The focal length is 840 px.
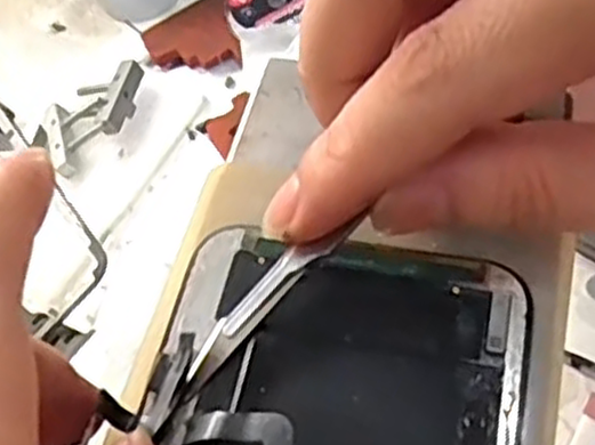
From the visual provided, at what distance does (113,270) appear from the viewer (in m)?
0.356

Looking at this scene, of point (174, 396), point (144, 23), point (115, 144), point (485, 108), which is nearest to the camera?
point (485, 108)

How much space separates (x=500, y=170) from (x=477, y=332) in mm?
31

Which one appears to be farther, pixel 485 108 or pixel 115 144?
pixel 115 144

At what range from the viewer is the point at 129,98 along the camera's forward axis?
39.0 centimetres

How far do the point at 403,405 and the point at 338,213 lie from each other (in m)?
0.037

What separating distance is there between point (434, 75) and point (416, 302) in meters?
0.047

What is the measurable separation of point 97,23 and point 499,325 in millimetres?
342

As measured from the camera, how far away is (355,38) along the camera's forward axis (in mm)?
152

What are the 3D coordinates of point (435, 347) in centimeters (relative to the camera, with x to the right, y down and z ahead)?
(2.6, 2.3, 15.6)

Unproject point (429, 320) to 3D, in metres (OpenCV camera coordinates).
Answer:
(0.025, 0.018, 0.159)

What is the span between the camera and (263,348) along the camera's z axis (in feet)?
0.530

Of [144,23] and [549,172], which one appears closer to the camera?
[549,172]

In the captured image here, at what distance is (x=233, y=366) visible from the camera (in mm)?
161

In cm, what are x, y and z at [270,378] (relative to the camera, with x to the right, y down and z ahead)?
(-0.5, 2.9, 15.8)

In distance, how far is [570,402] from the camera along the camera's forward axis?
30.4 centimetres

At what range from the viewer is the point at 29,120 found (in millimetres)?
396

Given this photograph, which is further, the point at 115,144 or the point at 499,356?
the point at 115,144

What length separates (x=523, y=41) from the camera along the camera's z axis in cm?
12.8

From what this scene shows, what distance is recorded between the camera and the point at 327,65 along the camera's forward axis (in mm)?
156

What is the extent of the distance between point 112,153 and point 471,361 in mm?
263

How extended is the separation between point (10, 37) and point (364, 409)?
350 millimetres

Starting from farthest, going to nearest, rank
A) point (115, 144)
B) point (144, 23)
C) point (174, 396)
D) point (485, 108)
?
point (144, 23)
point (115, 144)
point (174, 396)
point (485, 108)
